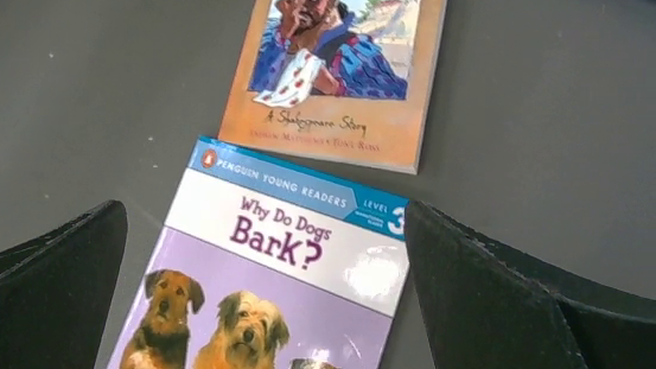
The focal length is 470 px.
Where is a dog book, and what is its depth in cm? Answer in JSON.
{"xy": [259, 320], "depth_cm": 26.9}
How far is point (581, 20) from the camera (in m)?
0.27
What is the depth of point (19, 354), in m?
0.09
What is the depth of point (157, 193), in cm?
31.8
